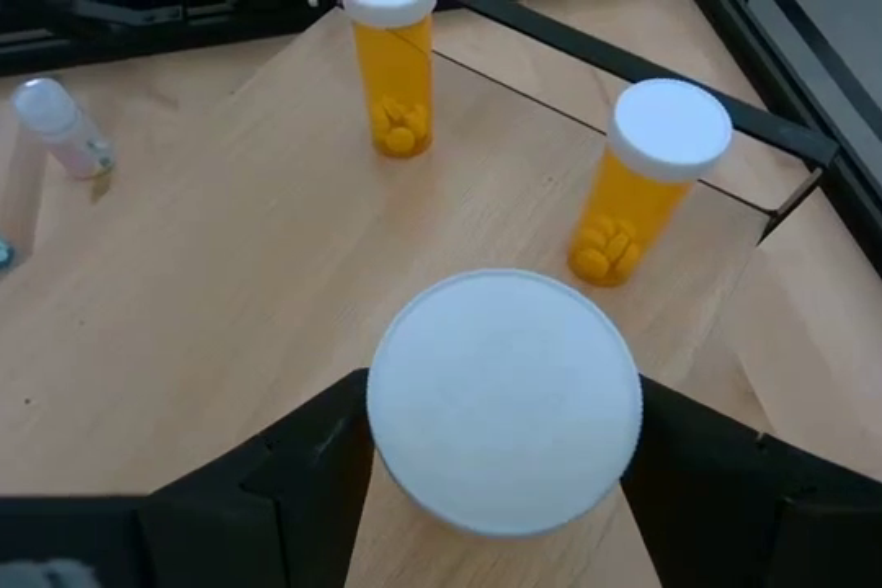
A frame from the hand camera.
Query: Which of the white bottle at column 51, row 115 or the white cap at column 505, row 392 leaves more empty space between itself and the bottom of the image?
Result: The white bottle
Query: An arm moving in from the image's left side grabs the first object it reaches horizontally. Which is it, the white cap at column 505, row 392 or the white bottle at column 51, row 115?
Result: The white bottle
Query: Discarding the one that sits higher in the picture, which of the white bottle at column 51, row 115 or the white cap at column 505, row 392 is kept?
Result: The white cap
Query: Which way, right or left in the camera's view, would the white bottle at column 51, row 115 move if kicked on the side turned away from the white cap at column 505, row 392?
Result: Right
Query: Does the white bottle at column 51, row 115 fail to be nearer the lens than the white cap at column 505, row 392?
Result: Yes
